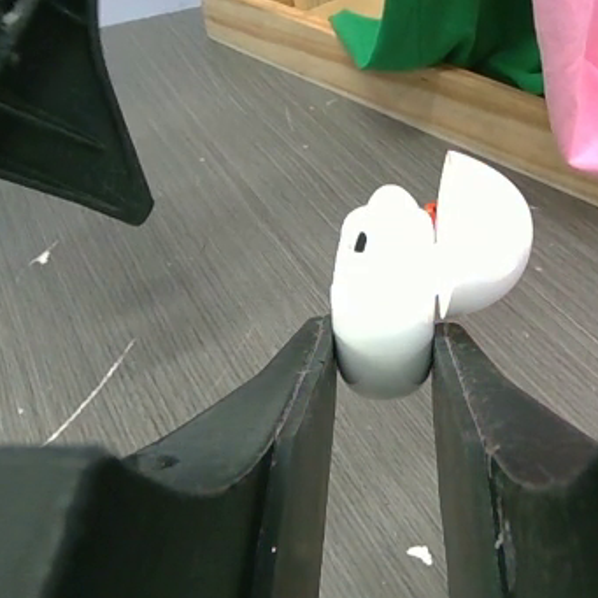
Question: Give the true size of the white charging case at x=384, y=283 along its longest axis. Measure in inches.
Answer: Around 1.9 inches

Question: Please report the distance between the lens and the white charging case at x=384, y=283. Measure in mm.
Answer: Around 129 millimeters

